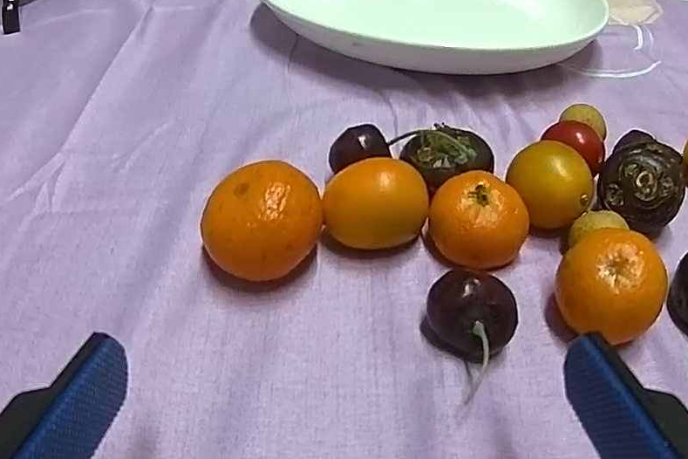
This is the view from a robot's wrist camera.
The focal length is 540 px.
Which way across the photo must the orange @ (263, 216) be dragged so that it reaches the tangerine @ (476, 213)? Answer right or left. -> Right
Considering only width, is the orange @ (263, 216) too wide to pass between fingers opened to 80 millimetres? (yes/no) -> No
